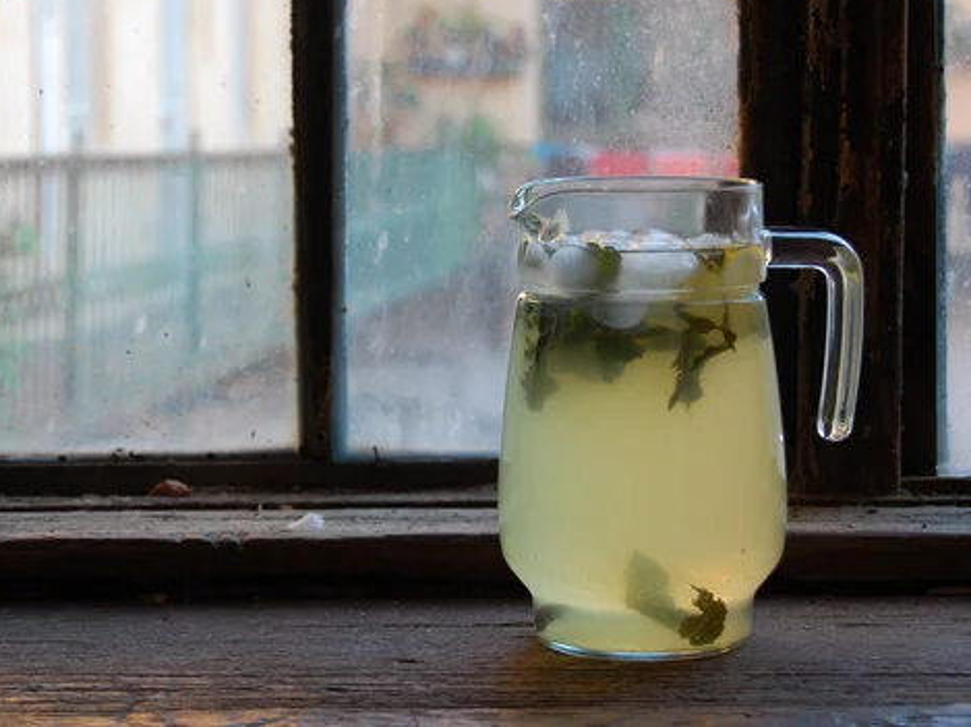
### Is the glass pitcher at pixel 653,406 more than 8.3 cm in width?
Yes

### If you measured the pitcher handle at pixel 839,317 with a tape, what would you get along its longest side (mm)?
97 mm

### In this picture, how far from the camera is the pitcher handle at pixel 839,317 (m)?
1.00 m

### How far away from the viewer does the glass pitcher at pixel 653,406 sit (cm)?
90 cm

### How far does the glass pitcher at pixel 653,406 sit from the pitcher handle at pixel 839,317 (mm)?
150 mm

